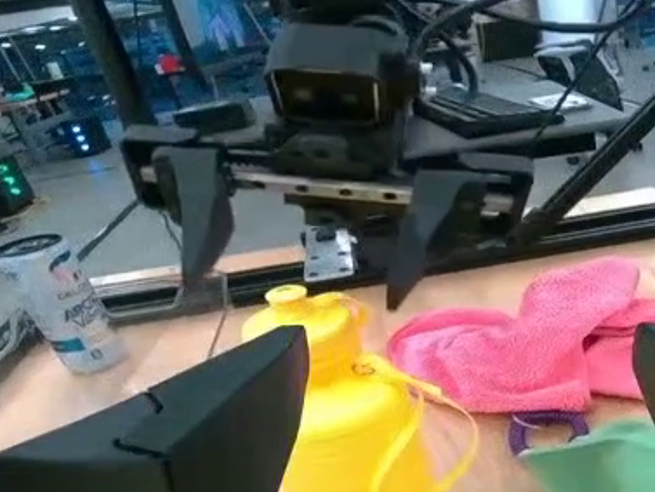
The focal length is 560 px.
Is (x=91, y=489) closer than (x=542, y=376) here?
Yes

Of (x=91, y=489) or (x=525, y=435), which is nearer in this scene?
(x=91, y=489)

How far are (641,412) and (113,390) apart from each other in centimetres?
44.2

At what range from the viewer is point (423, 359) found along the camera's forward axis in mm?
446

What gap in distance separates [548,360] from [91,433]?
0.37 metres

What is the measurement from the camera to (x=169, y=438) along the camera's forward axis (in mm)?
63

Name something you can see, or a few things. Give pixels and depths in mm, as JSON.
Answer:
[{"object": "can", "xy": [66, 303], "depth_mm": 519}]

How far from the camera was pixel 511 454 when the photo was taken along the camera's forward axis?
0.34 meters

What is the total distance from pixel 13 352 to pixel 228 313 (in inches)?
8.33

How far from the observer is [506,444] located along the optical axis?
1.147ft

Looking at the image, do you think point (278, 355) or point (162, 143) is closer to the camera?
point (278, 355)

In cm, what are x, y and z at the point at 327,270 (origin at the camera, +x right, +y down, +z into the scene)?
(0.2, 2.7, 62.8)

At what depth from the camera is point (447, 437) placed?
1.225 ft

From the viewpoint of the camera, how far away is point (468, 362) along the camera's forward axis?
1.364ft

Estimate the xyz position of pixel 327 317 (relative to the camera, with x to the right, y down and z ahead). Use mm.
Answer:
(1, 32, 252)

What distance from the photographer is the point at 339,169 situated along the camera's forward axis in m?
0.25

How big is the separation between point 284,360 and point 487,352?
1.156 ft

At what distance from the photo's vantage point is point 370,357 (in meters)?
0.26
